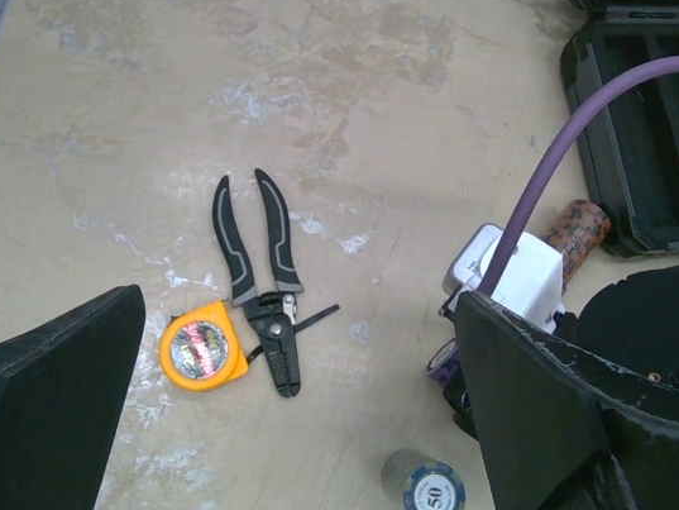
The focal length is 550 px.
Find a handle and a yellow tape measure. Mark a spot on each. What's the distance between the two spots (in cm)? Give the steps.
Handle: pixel (286, 281), depth ≈ 42.0 cm
Yellow tape measure: pixel (201, 357), depth ≈ 38.7 cm
Offset in the image plane ≈ 7.6 cm
Depth offset = 42.0 - 38.7 = 3.3 cm
Straight-line distance = √(offset in the image plane² + depth offset²) = √(7.6² + 3.3²) = 8.3 cm
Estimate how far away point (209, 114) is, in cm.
46.3
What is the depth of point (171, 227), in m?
0.432
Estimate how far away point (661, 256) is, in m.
0.473
